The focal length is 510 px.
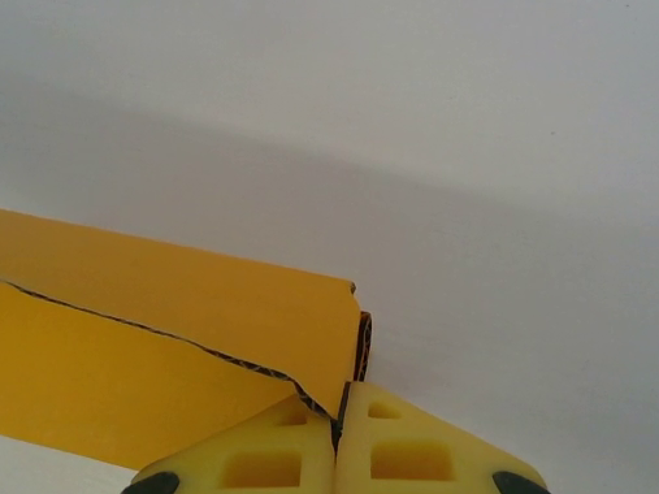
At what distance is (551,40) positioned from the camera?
24.7 centimetres

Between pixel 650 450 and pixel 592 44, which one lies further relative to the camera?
pixel 592 44

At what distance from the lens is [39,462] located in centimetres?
20.3

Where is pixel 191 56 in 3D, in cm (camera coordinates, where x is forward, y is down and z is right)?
(25.7, -9.8, -7.1)

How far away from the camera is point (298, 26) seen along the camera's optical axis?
0.258 metres

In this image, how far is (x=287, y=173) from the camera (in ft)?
0.770

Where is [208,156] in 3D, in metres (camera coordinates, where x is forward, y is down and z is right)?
(0.240, -0.043, -0.057)

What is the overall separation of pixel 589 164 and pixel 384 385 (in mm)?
135

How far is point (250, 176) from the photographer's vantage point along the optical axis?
0.772ft

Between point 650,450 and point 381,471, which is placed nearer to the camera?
point 381,471

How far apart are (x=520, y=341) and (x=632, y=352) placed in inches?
1.73

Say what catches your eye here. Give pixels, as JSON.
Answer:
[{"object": "box", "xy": [133, 329]}]

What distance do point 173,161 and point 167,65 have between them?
0.056 metres

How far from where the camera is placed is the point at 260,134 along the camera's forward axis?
0.241 meters

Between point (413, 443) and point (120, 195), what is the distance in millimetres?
204

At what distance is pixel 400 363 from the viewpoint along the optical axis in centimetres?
20.8

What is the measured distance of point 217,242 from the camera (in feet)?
0.744

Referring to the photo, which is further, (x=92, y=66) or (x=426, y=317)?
(x=92, y=66)
